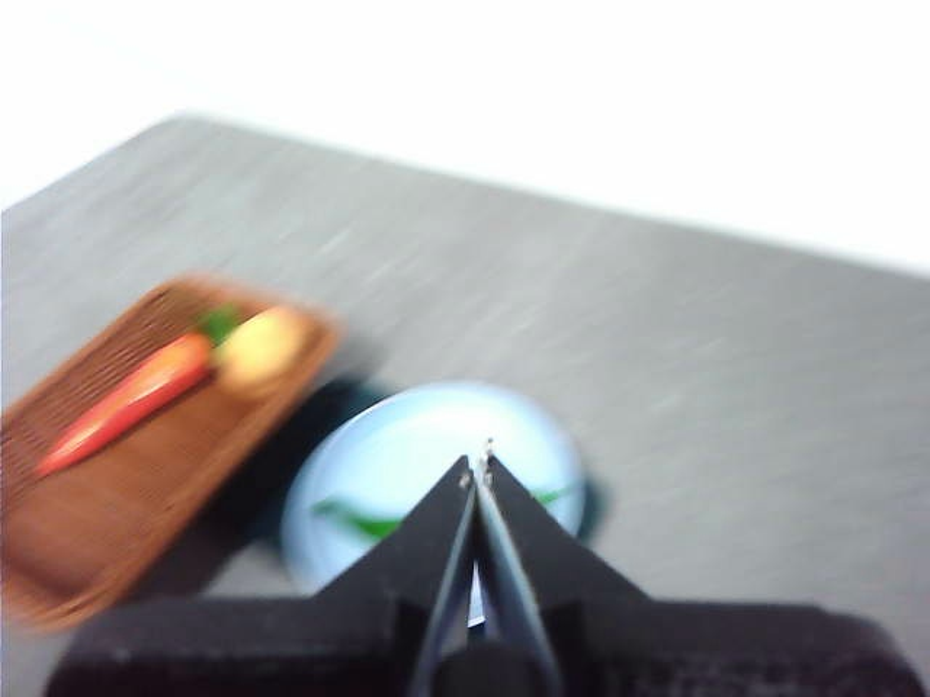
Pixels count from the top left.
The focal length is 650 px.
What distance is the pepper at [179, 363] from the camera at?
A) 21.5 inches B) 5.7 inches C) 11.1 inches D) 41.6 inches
A)
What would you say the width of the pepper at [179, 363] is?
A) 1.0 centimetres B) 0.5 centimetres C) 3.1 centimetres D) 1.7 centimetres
C)
